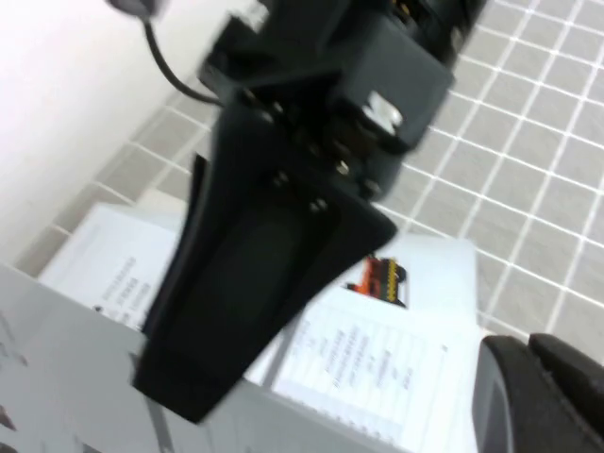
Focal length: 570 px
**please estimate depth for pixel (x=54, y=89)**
It's about 448mm away.

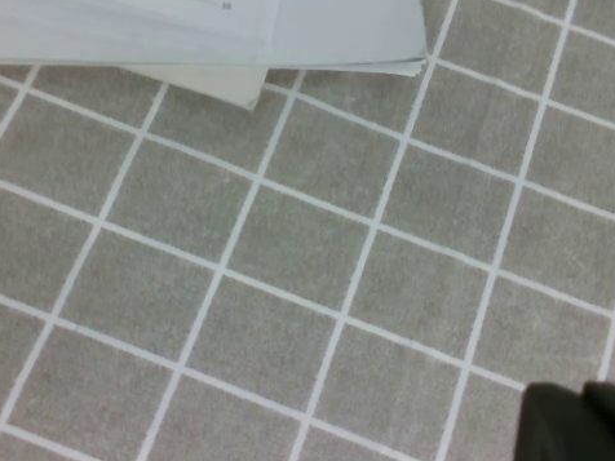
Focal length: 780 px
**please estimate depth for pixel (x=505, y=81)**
It's about 338mm away.

